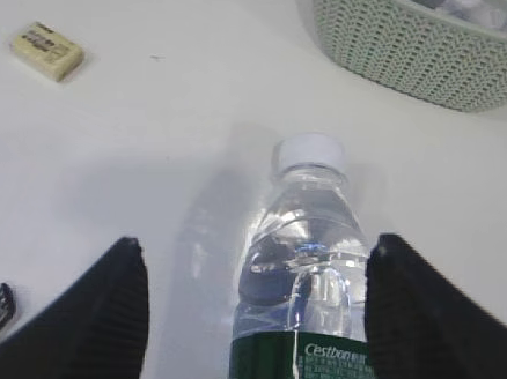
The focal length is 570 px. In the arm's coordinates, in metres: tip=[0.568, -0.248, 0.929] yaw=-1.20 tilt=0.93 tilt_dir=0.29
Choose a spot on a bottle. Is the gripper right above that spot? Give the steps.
Bottle: at (307, 295)
Spot straight below the gripper: (213, 351)
Offset right in the picture ≈ 0.032 m
Offset up in the picture ≈ 0.012 m
Picture right, in the arm's axes = (cos(yaw), sin(yaw)) = (cos(-1.20), sin(-1.20)) = (0.362, -0.932)
Picture up, in the arm's axes = (-sin(yaw), cos(yaw)) = (0.932, 0.362)
Move = offset right × picture right + offset up × picture up = 0.032 × (0.362, -0.932) + 0.012 × (0.932, 0.362) = (0.023, -0.025) m
Goal = tip + move = (0.568, -0.248) + (0.023, -0.025) = (0.591, -0.273) m
Length of the move = √(0.023² + (-0.025)²) = 0.034 m
Lined up (within 0.02 m)? 0.034 ≥ 0.02, so no
